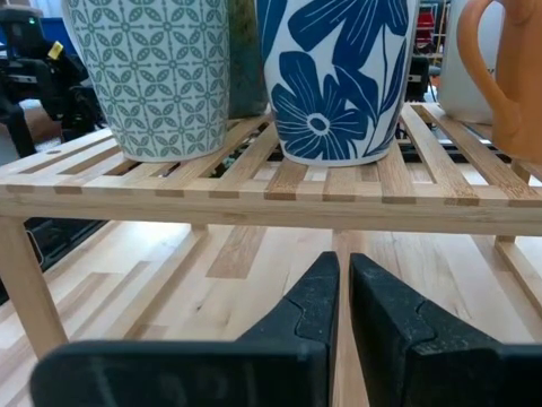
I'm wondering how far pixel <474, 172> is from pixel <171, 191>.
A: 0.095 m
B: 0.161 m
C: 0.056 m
B: 0.161 m

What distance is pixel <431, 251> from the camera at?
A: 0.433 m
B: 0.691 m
A: 0.433 m

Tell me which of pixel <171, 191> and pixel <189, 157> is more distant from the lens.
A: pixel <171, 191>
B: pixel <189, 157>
B: pixel <189, 157>

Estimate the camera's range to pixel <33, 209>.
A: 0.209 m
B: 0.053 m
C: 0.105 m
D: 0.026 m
A: 0.209 m

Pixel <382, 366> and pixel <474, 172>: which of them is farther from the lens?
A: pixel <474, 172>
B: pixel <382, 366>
A: pixel <474, 172>

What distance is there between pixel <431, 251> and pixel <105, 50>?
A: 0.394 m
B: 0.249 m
A: 0.394 m

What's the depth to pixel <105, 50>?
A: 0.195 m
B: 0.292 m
A: 0.195 m

